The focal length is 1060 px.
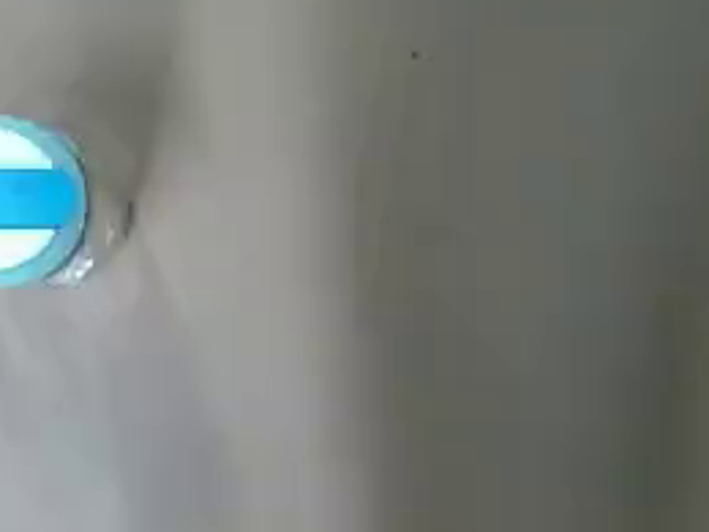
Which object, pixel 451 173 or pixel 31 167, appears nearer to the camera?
pixel 31 167

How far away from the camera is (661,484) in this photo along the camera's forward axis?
24.90 inches

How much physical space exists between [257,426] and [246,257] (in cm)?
9.5

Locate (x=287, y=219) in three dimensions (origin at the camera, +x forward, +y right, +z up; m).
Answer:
(0.595, -0.038, 0.024)

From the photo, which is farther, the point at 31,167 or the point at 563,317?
the point at 563,317

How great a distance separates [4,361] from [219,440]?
130mm

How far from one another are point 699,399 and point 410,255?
0.186 metres

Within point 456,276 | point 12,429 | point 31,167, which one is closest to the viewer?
point 31,167

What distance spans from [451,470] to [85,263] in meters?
0.239

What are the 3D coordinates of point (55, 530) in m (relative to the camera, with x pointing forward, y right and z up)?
(0.578, -0.170, -0.151)

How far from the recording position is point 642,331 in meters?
0.627

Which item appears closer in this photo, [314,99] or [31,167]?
[31,167]

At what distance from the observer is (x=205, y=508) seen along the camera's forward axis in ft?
1.941

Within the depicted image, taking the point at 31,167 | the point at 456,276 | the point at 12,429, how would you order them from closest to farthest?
the point at 31,167 < the point at 12,429 < the point at 456,276

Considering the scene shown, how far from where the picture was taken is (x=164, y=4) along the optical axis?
1.911 feet

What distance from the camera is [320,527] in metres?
0.602

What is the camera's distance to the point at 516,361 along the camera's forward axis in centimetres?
61.7

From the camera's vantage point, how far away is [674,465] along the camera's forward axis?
2.078 feet

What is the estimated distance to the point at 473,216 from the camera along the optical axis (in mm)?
611

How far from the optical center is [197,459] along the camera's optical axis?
23.24 inches

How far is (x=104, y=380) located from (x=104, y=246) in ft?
0.244

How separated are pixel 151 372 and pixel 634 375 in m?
0.272

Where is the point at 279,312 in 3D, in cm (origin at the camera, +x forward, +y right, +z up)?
(59.6, -4.2, -2.6)
